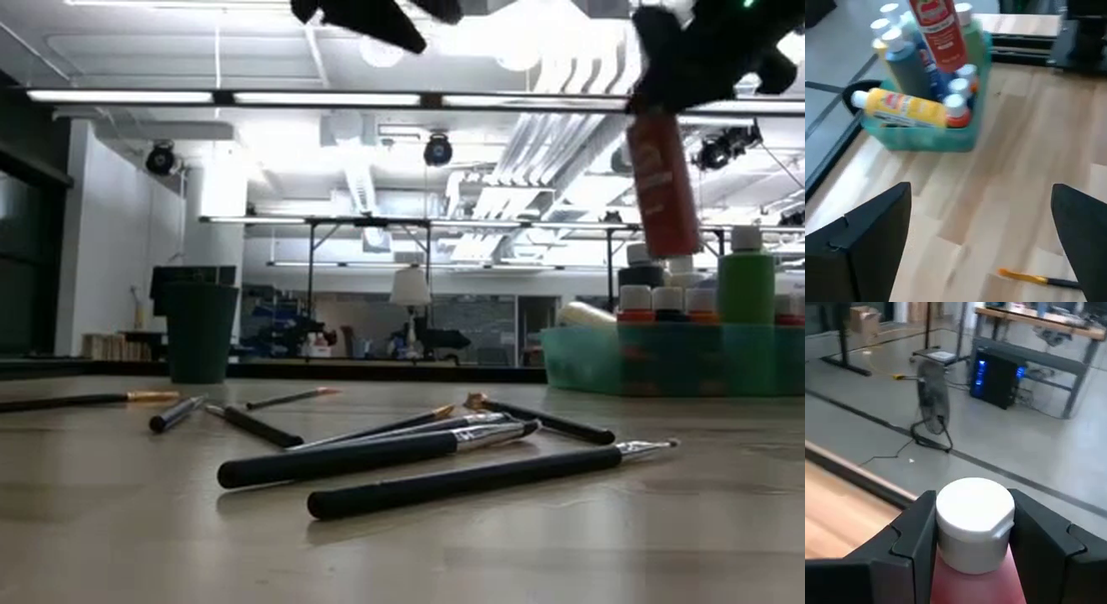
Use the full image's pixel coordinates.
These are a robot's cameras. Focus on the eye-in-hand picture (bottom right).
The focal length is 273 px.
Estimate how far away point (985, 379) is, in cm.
280.6
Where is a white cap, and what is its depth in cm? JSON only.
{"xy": [974, 515], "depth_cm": 8.7}
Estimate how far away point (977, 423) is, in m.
2.502
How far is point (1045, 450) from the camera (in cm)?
227.7
